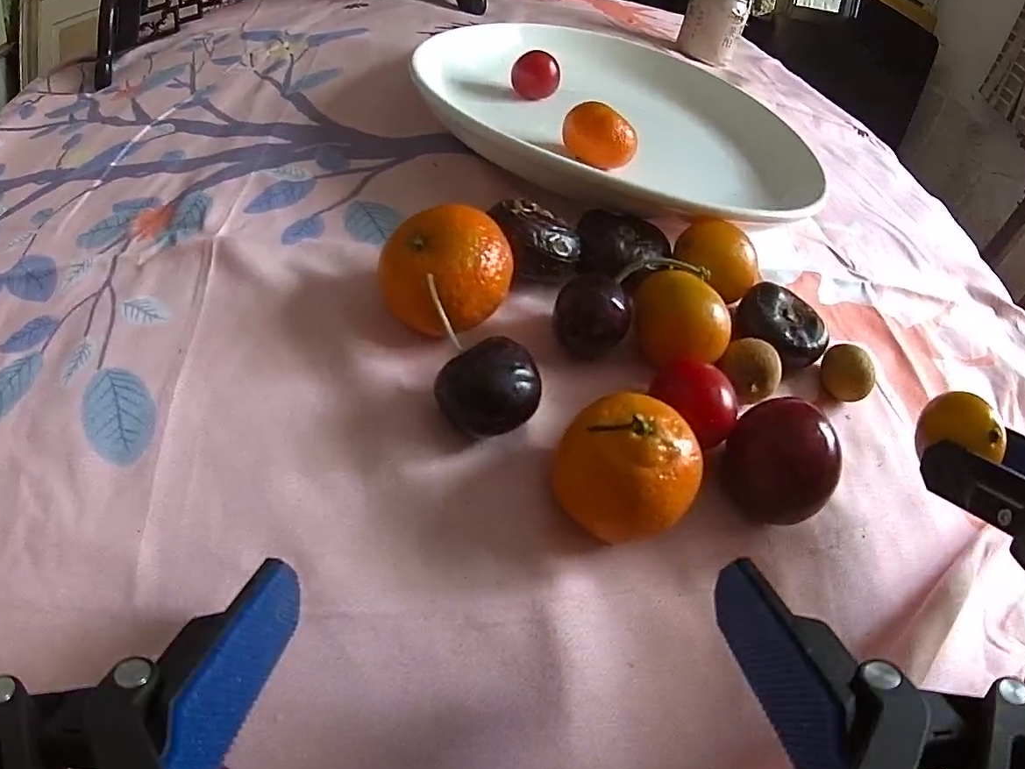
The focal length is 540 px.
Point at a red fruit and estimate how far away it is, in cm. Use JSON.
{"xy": [697, 390], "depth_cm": 15.4}
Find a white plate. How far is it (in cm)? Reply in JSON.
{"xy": [712, 153], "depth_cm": 29.8}
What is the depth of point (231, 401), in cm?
15.4
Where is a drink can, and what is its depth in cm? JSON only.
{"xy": [716, 14], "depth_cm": 41.3}
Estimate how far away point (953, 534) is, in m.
0.167
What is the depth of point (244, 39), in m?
0.337
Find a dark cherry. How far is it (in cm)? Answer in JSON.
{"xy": [487, 390], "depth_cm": 14.8}
